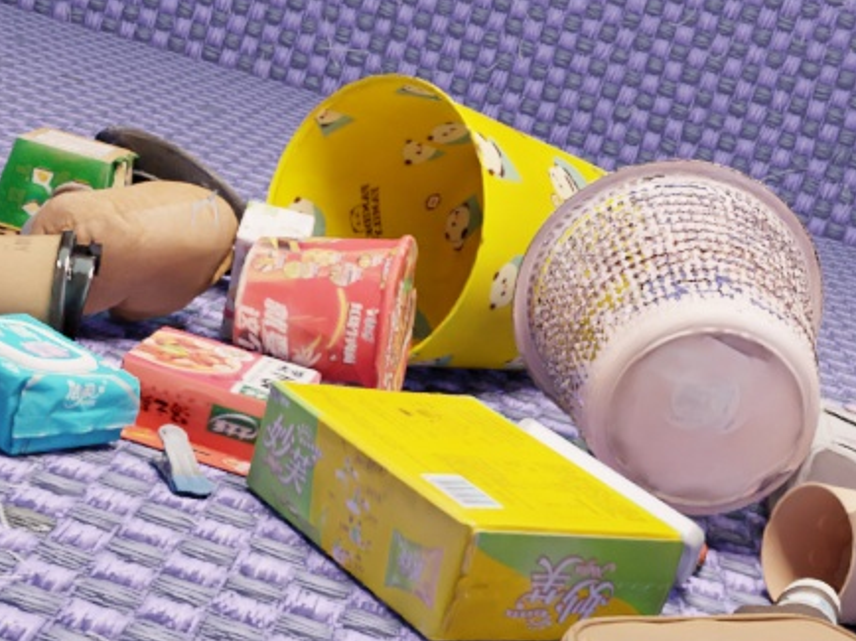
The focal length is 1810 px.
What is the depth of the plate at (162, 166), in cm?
152.7
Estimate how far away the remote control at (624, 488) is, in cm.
110.9
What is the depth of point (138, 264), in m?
1.279
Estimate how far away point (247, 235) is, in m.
1.334
